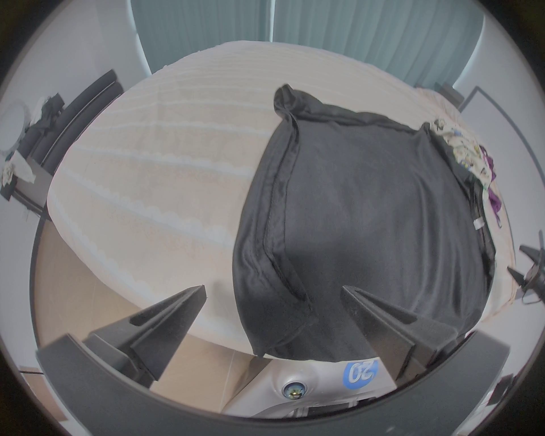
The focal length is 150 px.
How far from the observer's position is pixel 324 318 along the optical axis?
0.324 ft

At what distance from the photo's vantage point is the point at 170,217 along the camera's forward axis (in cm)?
13.6

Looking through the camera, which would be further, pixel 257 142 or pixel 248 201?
pixel 257 142

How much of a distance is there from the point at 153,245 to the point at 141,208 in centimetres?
5.5

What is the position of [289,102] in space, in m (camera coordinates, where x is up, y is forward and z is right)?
(0.176, 0.188, 0.027)

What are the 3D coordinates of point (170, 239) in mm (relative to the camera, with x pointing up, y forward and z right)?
(-21, 128, -100)

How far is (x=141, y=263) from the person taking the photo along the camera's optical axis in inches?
4.58

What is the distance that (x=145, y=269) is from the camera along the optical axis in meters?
0.115

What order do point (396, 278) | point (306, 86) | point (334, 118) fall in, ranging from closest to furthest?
point (396, 278)
point (334, 118)
point (306, 86)

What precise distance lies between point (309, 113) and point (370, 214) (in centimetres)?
17.3

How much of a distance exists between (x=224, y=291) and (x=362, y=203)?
17.0cm

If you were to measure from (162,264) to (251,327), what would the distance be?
0.101 metres

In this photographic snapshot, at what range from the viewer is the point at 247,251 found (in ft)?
0.409

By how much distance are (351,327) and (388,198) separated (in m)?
0.157

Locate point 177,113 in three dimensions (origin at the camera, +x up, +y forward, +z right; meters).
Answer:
(0.195, 0.211, -0.178)

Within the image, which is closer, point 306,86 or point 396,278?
point 396,278

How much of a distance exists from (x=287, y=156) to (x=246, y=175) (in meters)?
0.054

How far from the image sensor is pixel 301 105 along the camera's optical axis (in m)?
0.185

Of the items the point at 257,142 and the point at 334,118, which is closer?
the point at 257,142

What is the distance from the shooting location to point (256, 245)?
0.127 metres

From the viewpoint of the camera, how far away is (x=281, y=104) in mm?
195

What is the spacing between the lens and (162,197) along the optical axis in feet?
0.475

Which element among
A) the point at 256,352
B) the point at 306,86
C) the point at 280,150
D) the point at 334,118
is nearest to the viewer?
the point at 256,352
